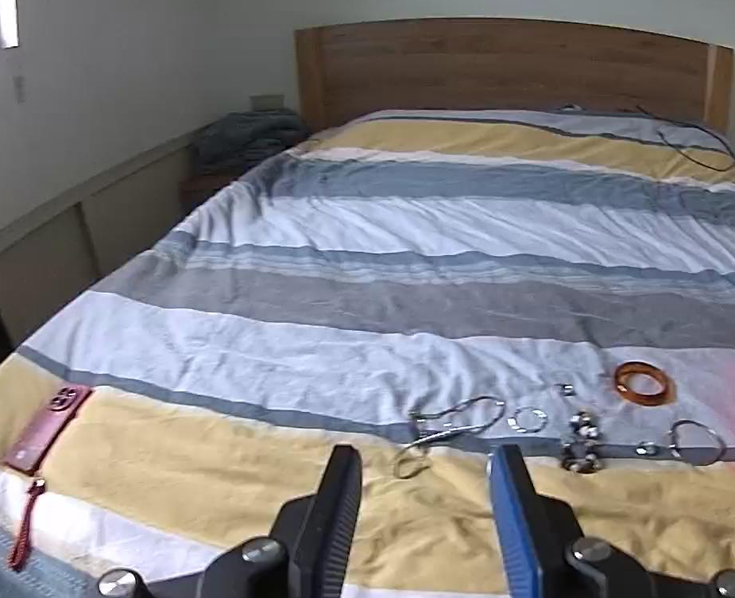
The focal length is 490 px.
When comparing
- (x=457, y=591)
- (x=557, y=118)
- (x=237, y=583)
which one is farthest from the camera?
(x=557, y=118)

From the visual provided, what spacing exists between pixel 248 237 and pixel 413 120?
0.902 meters

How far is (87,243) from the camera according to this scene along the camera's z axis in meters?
1.512

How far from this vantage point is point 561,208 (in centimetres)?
105.6

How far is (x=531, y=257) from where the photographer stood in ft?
2.745

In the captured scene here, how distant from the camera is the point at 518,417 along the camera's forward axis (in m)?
0.505

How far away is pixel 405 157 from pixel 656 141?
89.8 centimetres

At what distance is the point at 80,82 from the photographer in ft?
4.357

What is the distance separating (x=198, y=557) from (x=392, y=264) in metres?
0.602

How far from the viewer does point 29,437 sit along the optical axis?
0.524 meters

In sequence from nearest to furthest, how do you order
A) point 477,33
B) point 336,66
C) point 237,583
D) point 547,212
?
1. point 237,583
2. point 547,212
3. point 477,33
4. point 336,66

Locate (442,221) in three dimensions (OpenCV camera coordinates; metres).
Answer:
(0.157, -0.166, 1.027)

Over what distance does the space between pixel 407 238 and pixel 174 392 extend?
21.59 inches

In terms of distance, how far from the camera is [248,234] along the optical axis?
1.047 m

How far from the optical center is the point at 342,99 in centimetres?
198.8

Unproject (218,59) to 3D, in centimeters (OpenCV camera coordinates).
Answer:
(-73.3, -114.1, 206.0)

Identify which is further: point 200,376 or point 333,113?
point 333,113

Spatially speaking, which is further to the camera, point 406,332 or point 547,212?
point 547,212

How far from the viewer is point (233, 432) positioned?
517 mm

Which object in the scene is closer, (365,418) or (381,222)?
(365,418)

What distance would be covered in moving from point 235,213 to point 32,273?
759mm

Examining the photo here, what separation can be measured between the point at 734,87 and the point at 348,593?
2.308 metres

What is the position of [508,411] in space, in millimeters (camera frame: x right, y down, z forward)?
(156, 125, 515)
